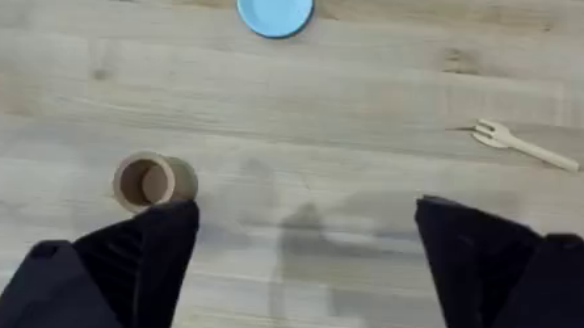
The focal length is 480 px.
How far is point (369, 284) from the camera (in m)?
0.493
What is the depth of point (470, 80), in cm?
50.7
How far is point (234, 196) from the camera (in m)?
0.500
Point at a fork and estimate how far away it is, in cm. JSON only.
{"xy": [491, 133], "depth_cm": 49.9}
